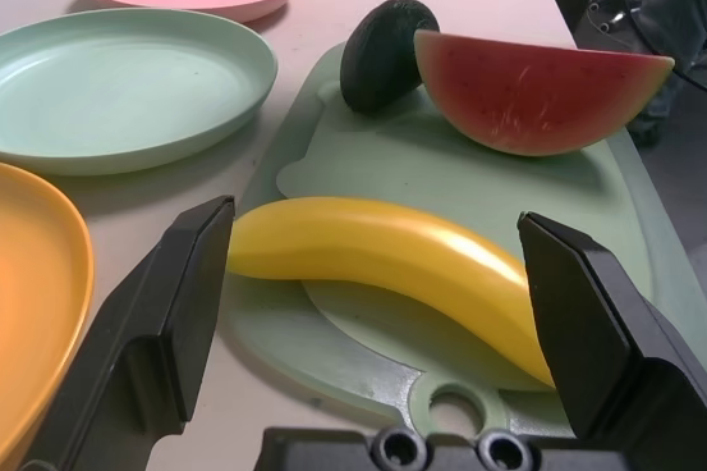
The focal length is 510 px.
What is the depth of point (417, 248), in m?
0.184
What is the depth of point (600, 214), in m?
0.252
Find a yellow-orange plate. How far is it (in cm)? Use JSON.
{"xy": [9, 256], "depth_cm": 20.7}
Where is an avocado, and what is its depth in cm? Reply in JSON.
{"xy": [379, 65], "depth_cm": 30.2}
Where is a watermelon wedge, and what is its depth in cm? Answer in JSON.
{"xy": [520, 97], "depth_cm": 26.8}
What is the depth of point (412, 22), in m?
0.310
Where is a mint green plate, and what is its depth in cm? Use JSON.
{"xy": [106, 91], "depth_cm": 32.0}
